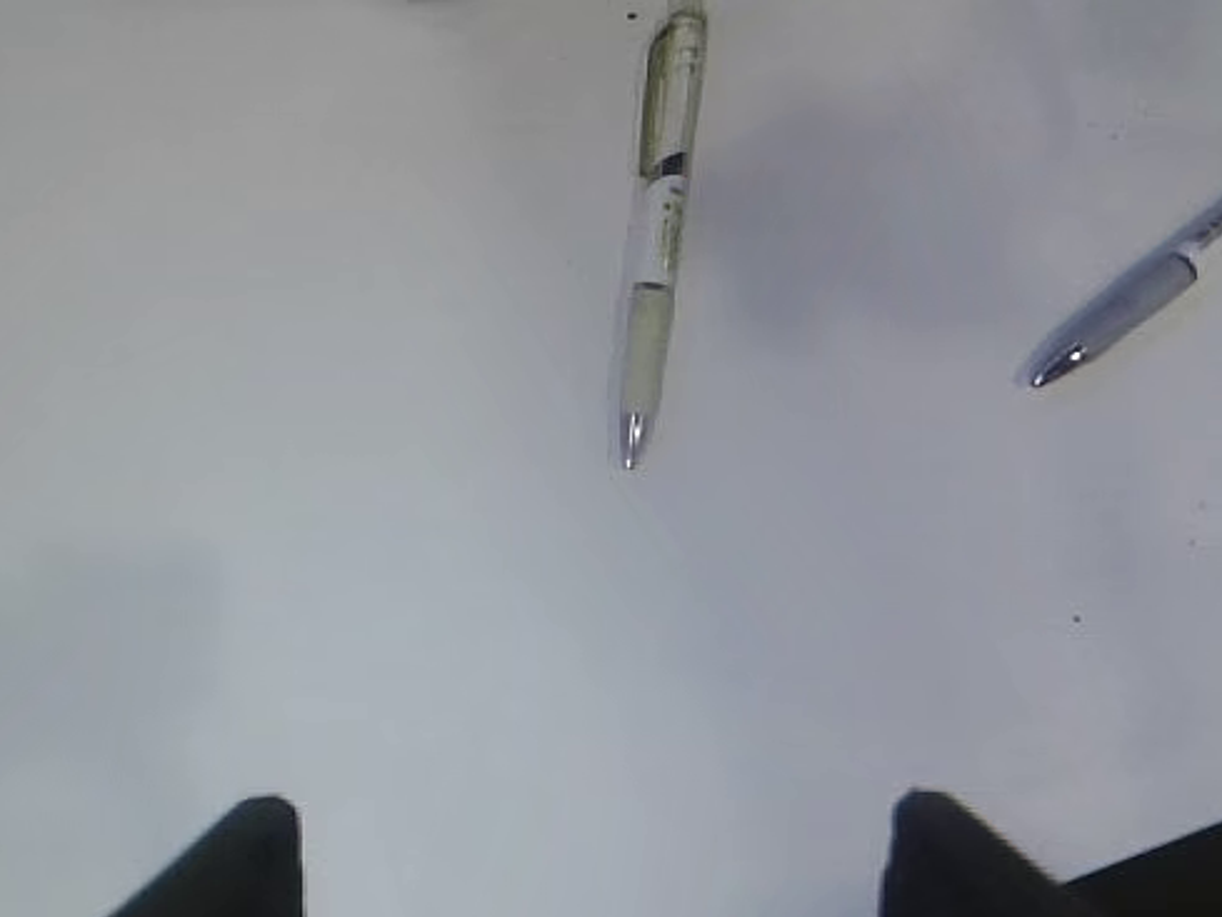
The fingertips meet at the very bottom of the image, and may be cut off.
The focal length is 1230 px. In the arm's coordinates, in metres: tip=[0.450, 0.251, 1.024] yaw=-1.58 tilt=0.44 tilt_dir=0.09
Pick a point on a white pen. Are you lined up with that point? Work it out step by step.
White pen: at (675, 63)
Going straight down, the gripper lands at: (616, 723)
Offset right in the image ≈ 0.016 m
Offset up in the image ≈ 0.196 m
Image right, in the arm's axes = (cos(yaw), sin(yaw)) = (cos(-1.58), sin(-1.58)) = (-0.009, -1.000)
Image up, in the arm's axes = (-sin(yaw), cos(yaw)) = (1.000, -0.009)
Move = offset right · image right + offset up · image up = 0.016 · (-0.009, -1.000) + 0.196 · (1.000, -0.009) = (0.196, -0.018) m
New position = tip + move = (0.450, 0.251) + (0.196, -0.018) = (0.646, 0.233) m
Distance to move = √(0.196² + (-0.018)²) = 0.197 m
Lined up (within 0.02 m)? 0.197 ≥ 0.02, so no
